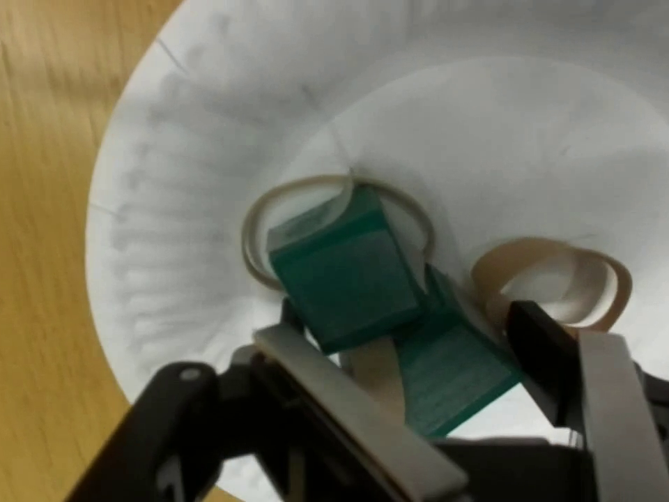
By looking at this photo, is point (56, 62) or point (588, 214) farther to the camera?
point (588, 214)

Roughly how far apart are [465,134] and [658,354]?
0.367 feet

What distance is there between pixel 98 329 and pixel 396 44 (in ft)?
0.406

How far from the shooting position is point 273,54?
12.8 centimetres

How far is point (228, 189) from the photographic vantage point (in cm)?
14.5

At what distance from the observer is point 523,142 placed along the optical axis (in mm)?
145

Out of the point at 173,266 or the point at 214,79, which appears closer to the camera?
the point at 214,79

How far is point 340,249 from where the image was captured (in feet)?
0.444

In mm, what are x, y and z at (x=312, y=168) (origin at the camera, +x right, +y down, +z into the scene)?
(-6, -23, 145)

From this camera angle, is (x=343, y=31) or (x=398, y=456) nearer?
(x=398, y=456)

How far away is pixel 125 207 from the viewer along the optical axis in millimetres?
143

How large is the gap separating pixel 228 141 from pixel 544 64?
85 mm

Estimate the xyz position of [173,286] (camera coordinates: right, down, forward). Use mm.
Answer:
(-51, 11, 159)

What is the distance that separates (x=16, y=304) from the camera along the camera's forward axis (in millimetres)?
166

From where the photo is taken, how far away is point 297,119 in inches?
5.41

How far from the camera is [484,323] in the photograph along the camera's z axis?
0.152 m

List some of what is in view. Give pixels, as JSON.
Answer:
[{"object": "wider tan ring", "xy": [515, 258]}]

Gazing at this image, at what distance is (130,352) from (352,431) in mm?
108
